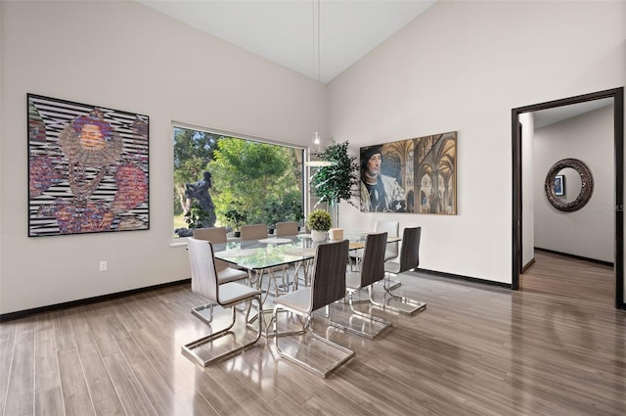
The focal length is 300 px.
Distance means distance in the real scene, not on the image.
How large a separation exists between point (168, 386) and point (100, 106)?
3.35 meters

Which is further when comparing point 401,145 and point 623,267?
point 401,145

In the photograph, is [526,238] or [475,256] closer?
[475,256]

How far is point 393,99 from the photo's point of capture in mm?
5379

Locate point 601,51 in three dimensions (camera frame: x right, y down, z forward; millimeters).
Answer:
(3298, -1792, 3469)

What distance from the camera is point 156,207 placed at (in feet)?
13.8

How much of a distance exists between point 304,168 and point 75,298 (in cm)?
427

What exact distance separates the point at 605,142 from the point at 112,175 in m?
8.14

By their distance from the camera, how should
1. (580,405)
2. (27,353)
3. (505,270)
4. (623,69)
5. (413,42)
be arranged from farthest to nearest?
1. (413,42)
2. (505,270)
3. (623,69)
4. (27,353)
5. (580,405)

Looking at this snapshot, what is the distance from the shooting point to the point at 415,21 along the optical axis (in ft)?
16.6

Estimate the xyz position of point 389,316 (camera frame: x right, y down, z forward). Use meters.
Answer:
(0.83, 1.17, 3.27)

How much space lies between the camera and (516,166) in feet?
13.4

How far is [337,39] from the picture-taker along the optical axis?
5.21 m

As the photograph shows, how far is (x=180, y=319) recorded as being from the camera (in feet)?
10.5

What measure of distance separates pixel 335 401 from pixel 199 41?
16.2 feet

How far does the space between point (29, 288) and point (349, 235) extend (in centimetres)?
366

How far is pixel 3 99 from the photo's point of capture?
3084 mm

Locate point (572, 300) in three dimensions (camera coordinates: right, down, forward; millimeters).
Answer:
(3216, 1139, 3752)

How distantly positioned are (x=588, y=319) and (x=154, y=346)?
14.0ft

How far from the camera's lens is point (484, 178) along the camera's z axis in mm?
4395

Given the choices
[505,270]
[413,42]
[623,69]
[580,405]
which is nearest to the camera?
[580,405]

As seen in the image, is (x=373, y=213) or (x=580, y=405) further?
(x=373, y=213)

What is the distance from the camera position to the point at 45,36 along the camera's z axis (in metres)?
3.31
